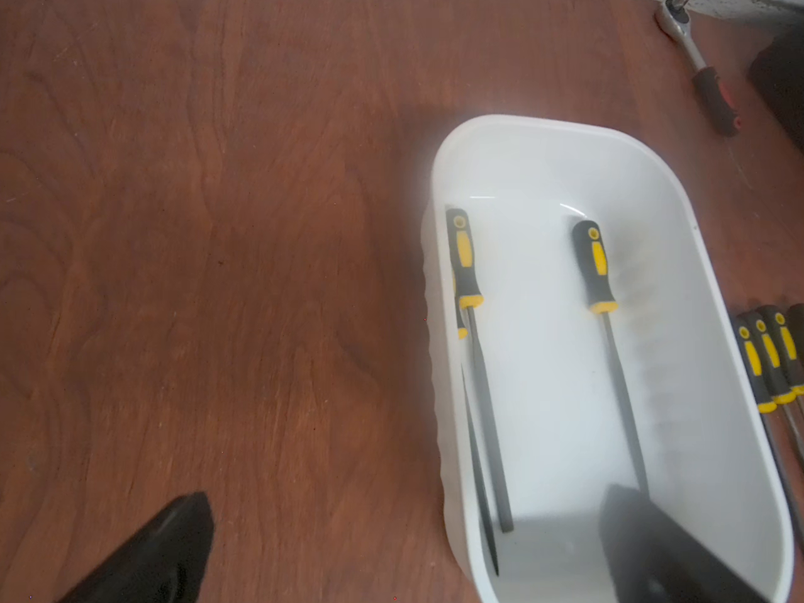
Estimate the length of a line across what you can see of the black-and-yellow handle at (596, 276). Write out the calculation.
Actual size ≈ 6.2 cm
Edges: (582, 221), (605, 312)
Size in pixels = √((605 − 582)² + (312 − 221)²) = 94 px
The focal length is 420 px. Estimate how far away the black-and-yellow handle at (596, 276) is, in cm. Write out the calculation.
Depth = focal length × actual size / size in pixels = 420 × 6.2 / 94 = 27.7 cm
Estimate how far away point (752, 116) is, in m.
0.42
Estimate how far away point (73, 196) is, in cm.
23.8
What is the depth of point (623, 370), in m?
0.28
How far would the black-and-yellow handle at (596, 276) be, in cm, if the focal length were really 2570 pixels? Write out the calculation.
Depth = focal length × actual size / size in pixels = 2570 × 6.2 / 94 = 169.5 cm
